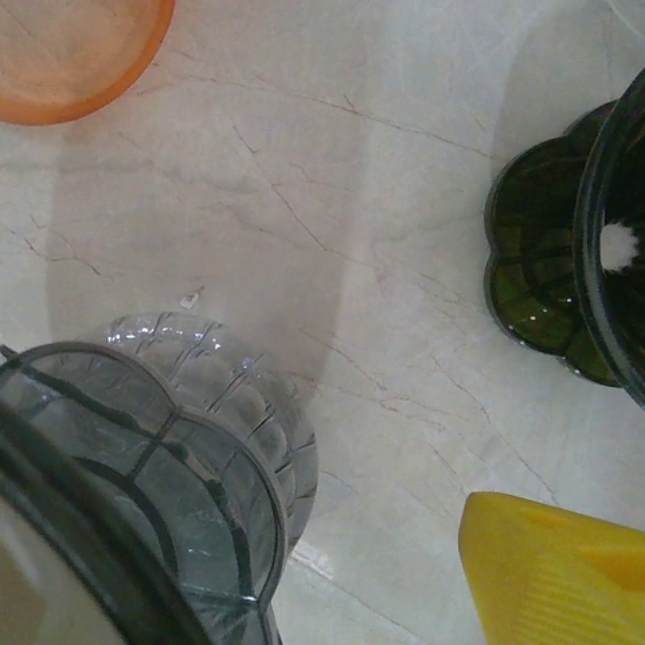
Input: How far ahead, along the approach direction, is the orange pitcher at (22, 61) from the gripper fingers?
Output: around 15.6 cm
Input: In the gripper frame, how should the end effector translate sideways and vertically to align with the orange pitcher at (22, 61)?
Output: left 8.9 cm, up 7.4 cm
